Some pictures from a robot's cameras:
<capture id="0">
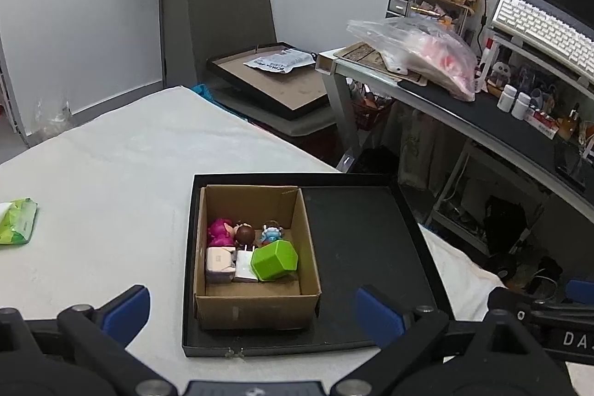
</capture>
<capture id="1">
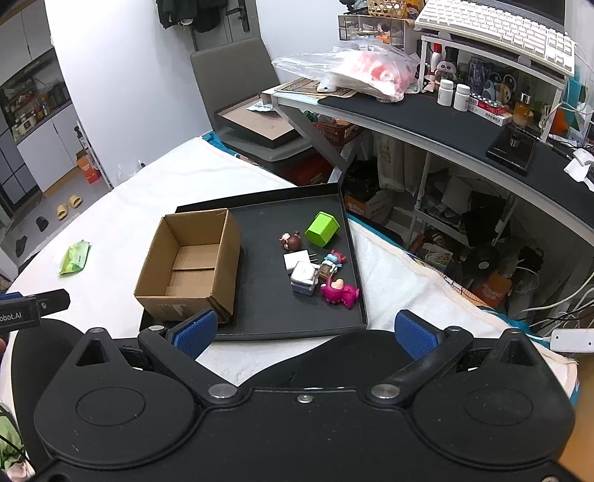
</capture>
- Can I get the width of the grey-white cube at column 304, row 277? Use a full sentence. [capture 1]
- The grey-white cube at column 304, row 277 has a width of 1.8 inches.
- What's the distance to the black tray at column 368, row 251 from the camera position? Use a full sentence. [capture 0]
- By my estimate, the black tray at column 368, row 251 is 21.4 inches from the camera.
